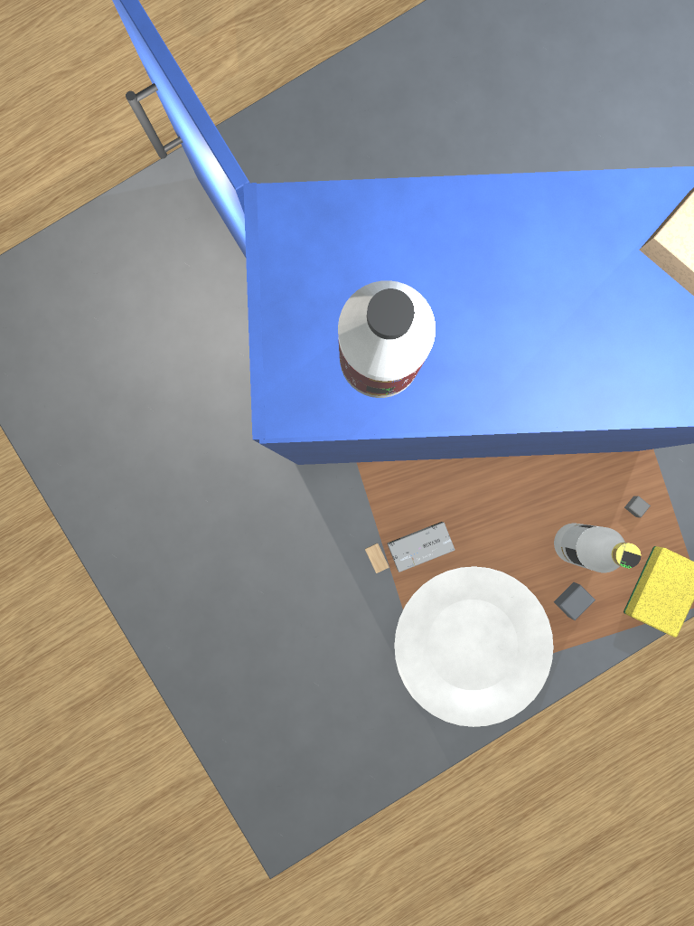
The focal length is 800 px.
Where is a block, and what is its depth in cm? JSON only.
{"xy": [574, 600], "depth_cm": 114.9}
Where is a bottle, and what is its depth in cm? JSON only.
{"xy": [384, 337], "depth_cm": 51.0}
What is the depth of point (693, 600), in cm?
114.9
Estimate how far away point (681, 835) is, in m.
1.901
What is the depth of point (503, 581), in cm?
117.4
